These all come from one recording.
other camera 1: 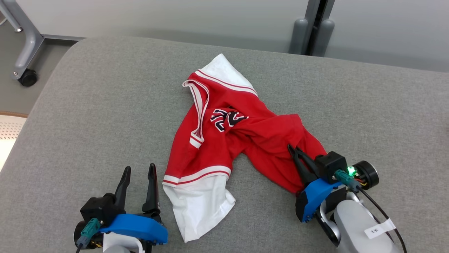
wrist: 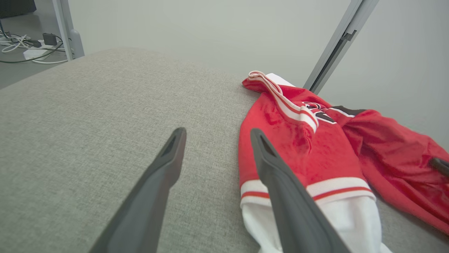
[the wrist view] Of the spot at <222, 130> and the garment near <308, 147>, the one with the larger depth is the spot at <222, 130>.
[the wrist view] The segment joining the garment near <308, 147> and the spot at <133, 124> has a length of 7.4 inches.
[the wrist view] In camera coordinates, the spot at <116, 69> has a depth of 11.4 inches.
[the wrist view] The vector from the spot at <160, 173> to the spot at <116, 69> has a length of 11.4 inches.
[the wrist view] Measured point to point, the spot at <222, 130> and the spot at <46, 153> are 6.8 inches apart.
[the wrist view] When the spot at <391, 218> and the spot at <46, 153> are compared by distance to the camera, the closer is the spot at <46, 153>.
